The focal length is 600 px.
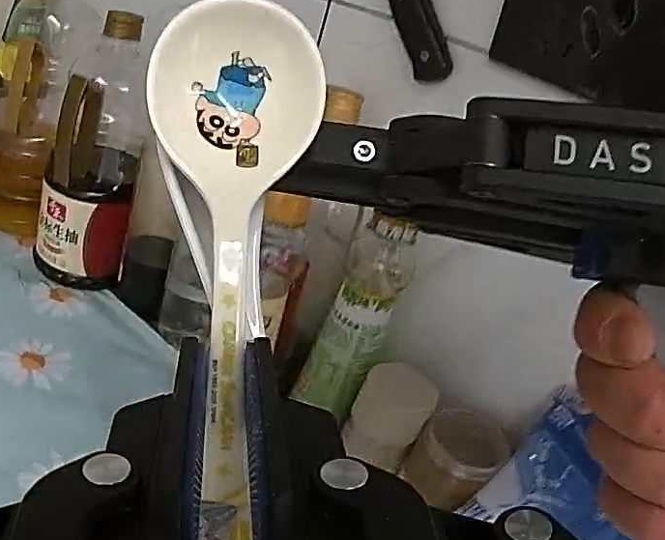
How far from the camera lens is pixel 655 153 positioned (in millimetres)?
106

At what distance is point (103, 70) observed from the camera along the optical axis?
46.8 cm

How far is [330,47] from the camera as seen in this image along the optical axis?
43.5cm

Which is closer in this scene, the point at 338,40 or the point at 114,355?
the point at 338,40

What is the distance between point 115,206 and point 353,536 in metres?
0.474

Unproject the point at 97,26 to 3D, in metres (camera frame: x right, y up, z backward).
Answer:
(-0.254, 0.268, -0.582)

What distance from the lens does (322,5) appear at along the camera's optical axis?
42.9cm

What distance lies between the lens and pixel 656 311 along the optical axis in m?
0.146

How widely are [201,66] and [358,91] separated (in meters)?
0.318

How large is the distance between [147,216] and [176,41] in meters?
0.385

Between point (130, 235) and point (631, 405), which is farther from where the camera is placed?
point (130, 235)

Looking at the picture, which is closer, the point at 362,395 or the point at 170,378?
the point at 362,395

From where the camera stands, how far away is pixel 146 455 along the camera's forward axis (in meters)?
0.088

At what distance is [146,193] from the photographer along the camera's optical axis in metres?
0.483

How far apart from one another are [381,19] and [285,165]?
31.5 cm

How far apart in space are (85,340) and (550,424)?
37.1 cm

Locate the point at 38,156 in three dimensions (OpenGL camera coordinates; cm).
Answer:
(-28.8, 10.9, -52.9)

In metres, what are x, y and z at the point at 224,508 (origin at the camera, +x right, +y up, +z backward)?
(-0.022, -0.052, -0.122)

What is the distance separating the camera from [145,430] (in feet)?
0.305

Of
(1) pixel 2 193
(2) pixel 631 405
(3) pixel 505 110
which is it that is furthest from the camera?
(1) pixel 2 193

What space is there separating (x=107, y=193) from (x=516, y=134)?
1.466ft

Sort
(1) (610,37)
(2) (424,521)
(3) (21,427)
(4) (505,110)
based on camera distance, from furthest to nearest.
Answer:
(3) (21,427) > (1) (610,37) > (4) (505,110) > (2) (424,521)

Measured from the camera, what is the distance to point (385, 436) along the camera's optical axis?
39.3 cm
